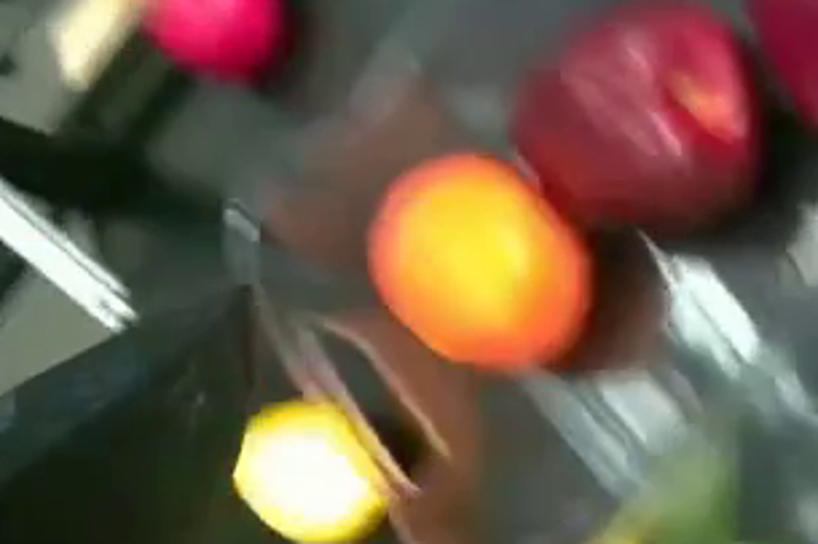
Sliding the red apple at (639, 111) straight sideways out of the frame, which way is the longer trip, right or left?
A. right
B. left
B. left

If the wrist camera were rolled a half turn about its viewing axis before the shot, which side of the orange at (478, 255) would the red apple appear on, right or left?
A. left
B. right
A. left

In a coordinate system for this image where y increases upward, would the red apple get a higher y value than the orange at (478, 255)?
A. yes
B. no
A. yes

